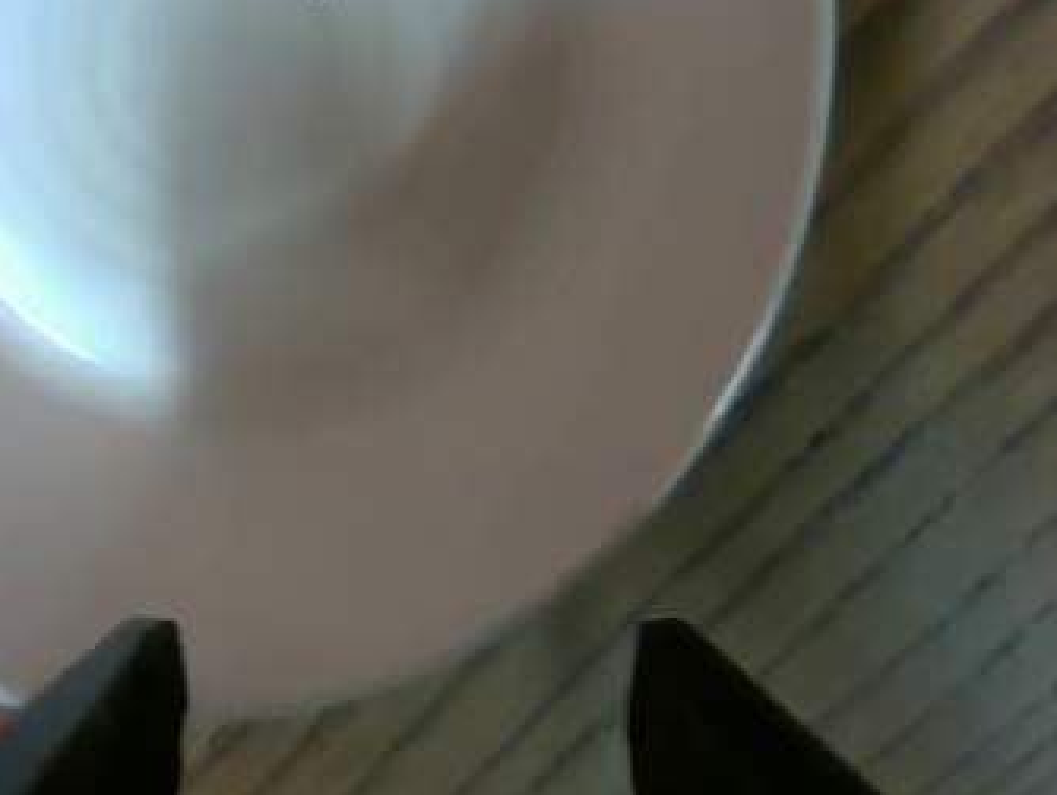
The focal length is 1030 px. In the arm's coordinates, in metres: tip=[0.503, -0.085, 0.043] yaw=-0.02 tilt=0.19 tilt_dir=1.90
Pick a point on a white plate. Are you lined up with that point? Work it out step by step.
White plate: pixel (283, 413)
Where the gripper would land: (414, 471)
Offset right in the picture ≈ -0.018 m
Offset up in the picture ≈ 0.008 m
Picture right, in the arm's axes = (cos(yaw), sin(yaw)) = (cos(-0.02), sin(-0.02)) = (1.000, -0.020)
Picture up, in the arm's axes = (-sin(yaw), cos(yaw)) = (0.020, 1.000)
Move = offset right × picture right + offset up × picture up = -0.018 × (1.000, -0.020) + 0.008 × (0.020, 1.000) = (-0.018, 0.008) m
New position = tip + move = (0.503, -0.085) + (-0.018, 0.008) = (0.485, -0.077) m
Distance to move = √((-0.018)² + 0.008²) = 0.01970 m
Lined up (within 0.02 m)? 0.01970 < 0.02, so yes
